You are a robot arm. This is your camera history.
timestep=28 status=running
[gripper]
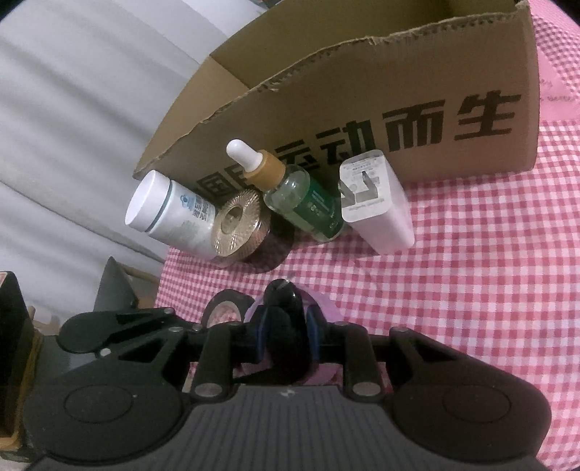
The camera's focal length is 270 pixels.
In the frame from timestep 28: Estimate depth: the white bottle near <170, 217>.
18.6 cm
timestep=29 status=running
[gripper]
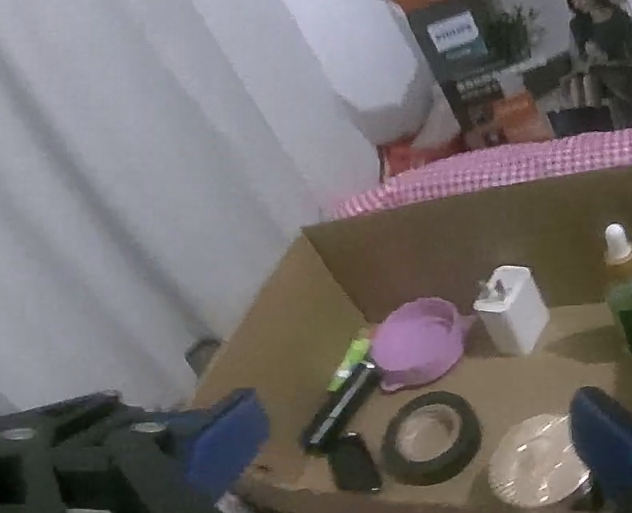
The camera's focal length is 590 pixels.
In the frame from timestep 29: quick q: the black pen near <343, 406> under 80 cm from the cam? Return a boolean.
true
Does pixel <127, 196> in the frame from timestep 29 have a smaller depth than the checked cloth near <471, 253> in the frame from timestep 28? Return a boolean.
false
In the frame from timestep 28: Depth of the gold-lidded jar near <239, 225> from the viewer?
18.5 cm
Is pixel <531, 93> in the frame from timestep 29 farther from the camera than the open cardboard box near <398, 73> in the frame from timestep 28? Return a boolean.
true
